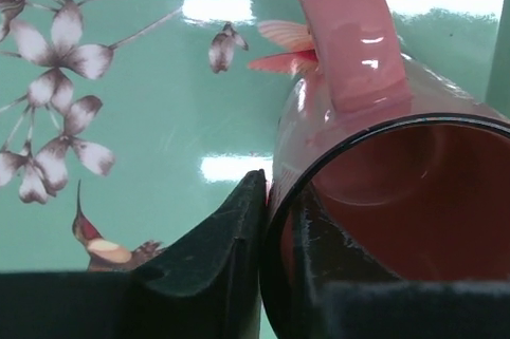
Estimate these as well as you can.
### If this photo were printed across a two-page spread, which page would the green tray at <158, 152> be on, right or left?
Left.

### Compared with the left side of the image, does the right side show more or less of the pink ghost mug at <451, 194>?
More.

